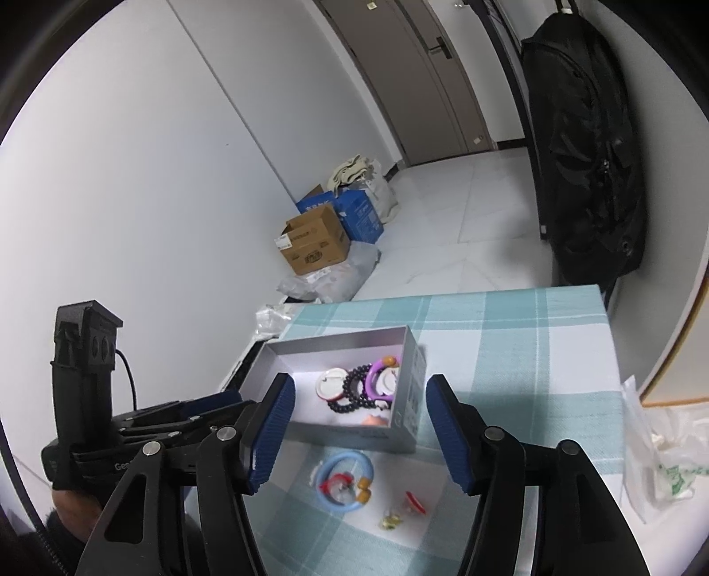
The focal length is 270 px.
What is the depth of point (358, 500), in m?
0.186
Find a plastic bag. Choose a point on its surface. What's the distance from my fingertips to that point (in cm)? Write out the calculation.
Where the fingertips would meet: pixel (363, 382), depth ≈ 12.9 cm
Plastic bag: pixel (336, 282), depth ≈ 111.0 cm
Forward = object depth - fingertip depth = 111.0 - 12.9 = 98.1 cm
Right of the fingertips ≈ -10.4 cm
Down from the fingertips ≈ -13.7 cm
Distance = √(forward² + right² + down²) = √(98.1² + (-10.4)² + (-13.7)²) = 99.6 cm
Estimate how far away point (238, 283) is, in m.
1.084
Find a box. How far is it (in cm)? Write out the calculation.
Location: (313, 240)
Edges: (284, 256), (342, 227)
Size in pixels = √((342 - 284)² + (256 - 227)²) = 65 px
Actual size ≈ 29.1 cm
Depth = focal length · actual size / size in pixels = 270 · 29.1 / 65 = 120.9 cm
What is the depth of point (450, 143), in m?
1.988
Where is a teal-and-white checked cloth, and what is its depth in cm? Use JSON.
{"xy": [530, 356], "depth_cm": 21.7}
